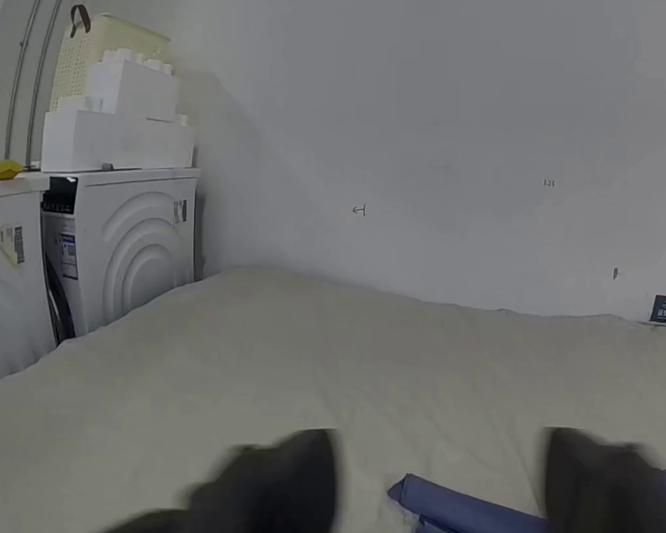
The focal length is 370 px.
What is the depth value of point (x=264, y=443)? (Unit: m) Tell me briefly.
From the lens, point (x=264, y=443) is about 0.494 m away.

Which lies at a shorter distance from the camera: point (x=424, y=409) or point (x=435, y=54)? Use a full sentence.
Point (x=424, y=409) and point (x=435, y=54) differ in depth, and the closer of them is point (x=424, y=409).

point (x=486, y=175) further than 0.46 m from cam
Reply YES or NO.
YES.

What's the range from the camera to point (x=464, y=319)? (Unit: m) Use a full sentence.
From the viewpoint of this photo, point (x=464, y=319) is 1.023 m away.

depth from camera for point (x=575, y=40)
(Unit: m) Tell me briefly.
The camera depth at point (x=575, y=40) is 0.957 m.

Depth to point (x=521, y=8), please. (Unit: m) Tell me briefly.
Judging by eye, point (x=521, y=8) is 0.987 m from the camera.

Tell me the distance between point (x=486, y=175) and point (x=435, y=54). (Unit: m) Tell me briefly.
The estimated distance from point (x=435, y=54) to point (x=486, y=175) is 0.468 m.

